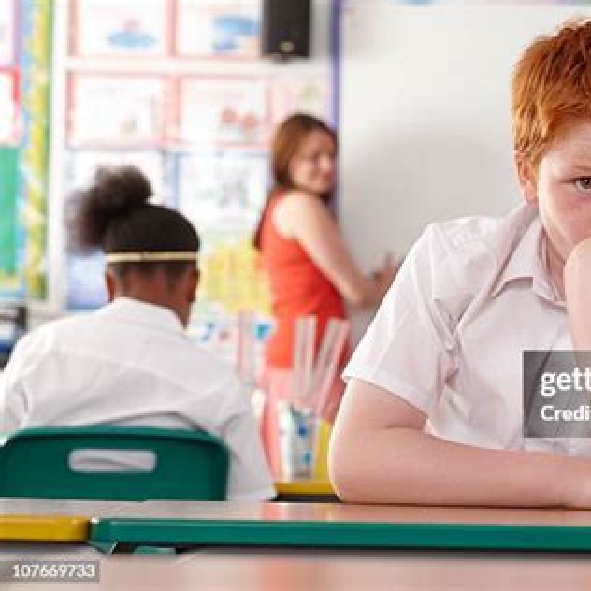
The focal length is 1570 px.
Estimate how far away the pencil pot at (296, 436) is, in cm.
304.4
